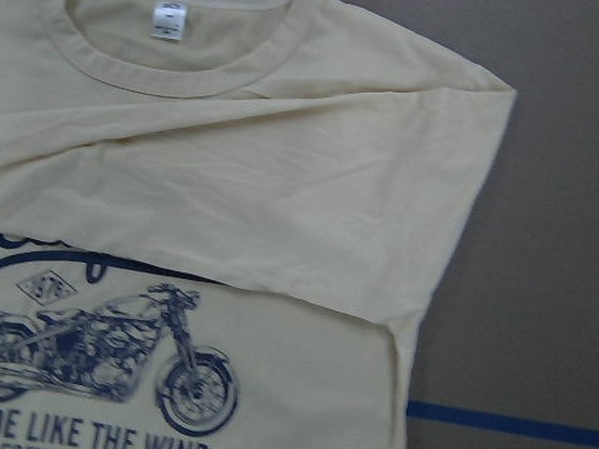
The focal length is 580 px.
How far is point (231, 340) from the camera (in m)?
0.362
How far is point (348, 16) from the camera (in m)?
0.385
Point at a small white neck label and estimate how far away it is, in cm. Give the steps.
Pixel: (169, 21)
Edges: (166, 38), (171, 2)
Size in pixels = sqrt((171 - 166)^2 + (38 - 2)^2) = 36 px
Physical size: about 2.5 cm
Distance = focal length * physical size / size in pixels = 580 * 2.5 / 36 = 40.3 cm
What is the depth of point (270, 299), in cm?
36.5
